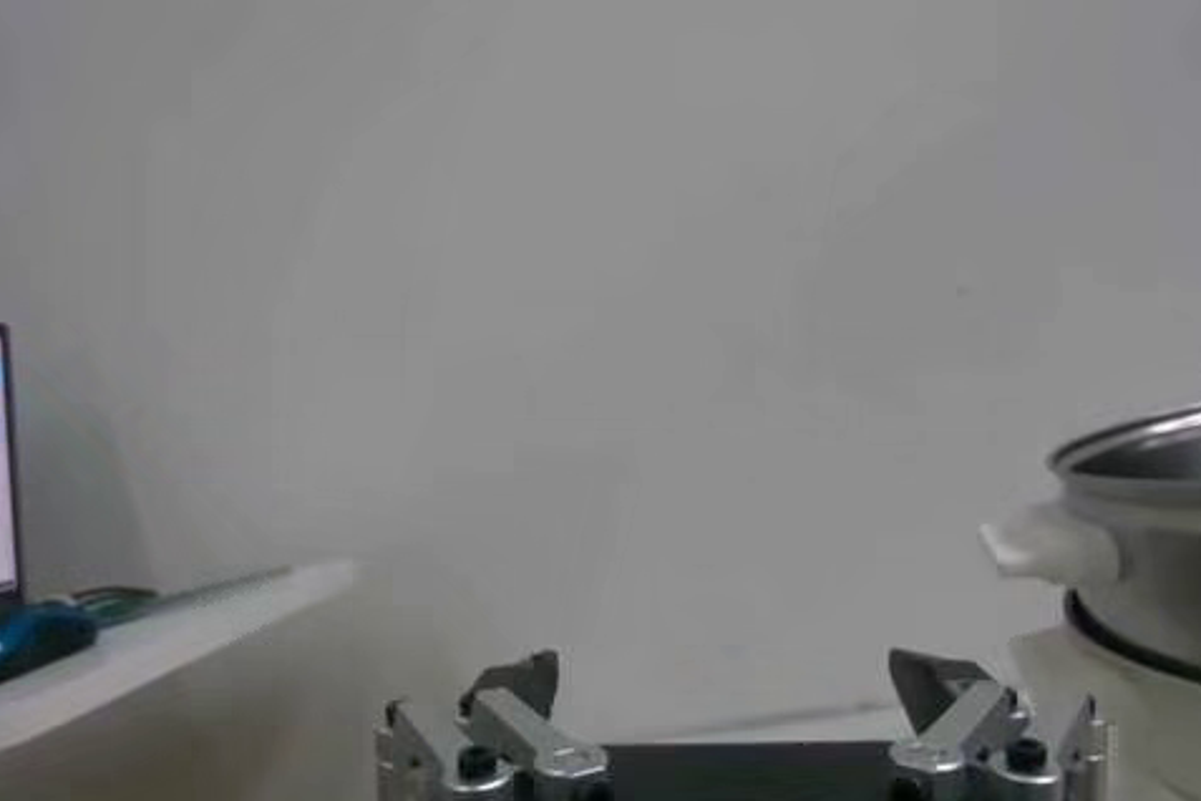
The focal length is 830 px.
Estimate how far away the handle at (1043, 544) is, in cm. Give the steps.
True size ≈ 5.3 cm
Edge pixels: (985, 544), (1116, 544)
Size in pixels = 1116 - 985 = 131 px
Depth = focal length × true size / size in pixels = 830 × 5.3 / 131 = 33.6 cm
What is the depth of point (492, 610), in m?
0.738
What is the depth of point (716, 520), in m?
0.699
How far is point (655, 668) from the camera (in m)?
0.721
